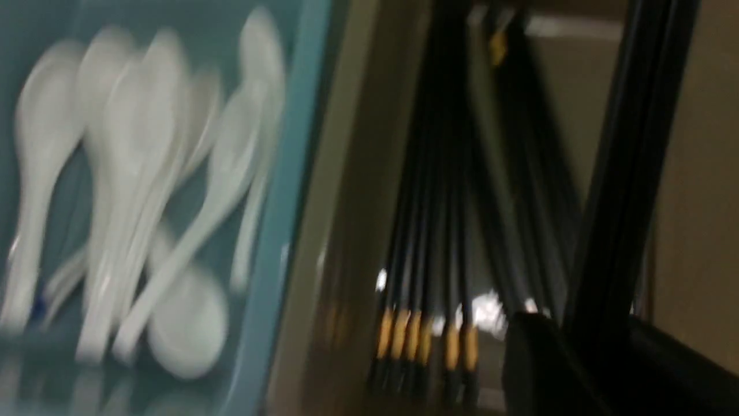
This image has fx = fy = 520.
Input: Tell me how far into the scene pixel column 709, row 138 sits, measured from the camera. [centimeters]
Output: 31.6 cm.
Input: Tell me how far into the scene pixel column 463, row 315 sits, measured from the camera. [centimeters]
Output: 30.1 cm.
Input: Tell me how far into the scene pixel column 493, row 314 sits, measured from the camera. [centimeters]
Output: 30.0 cm.
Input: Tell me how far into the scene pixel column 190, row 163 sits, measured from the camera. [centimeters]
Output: 31.3 cm.
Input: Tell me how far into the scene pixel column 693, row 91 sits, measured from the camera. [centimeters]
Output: 32.3 cm.
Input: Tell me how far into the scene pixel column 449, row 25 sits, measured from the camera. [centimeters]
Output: 34.6 cm.
